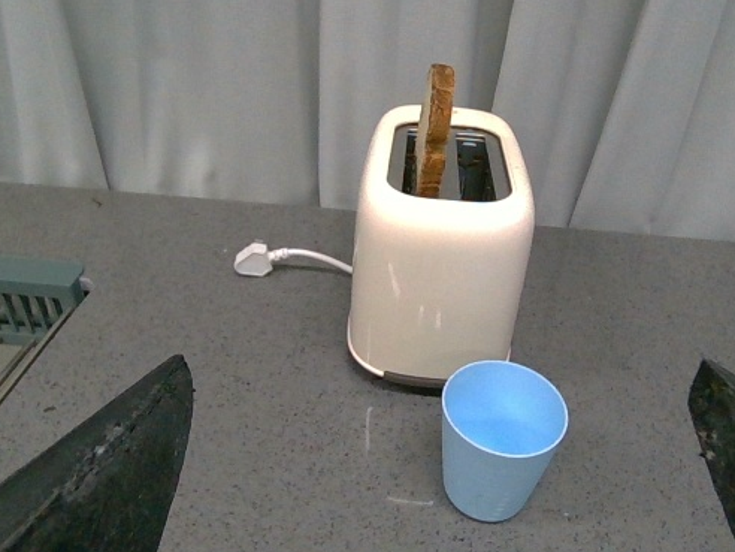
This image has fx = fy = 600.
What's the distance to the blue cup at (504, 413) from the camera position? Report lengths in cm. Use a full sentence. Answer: The depth of the blue cup at (504, 413) is 41.5 centimeters.
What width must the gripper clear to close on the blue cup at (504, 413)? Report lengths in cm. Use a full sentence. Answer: A grasp on the blue cup at (504, 413) requires a jaw opening of about 7.2 centimeters.
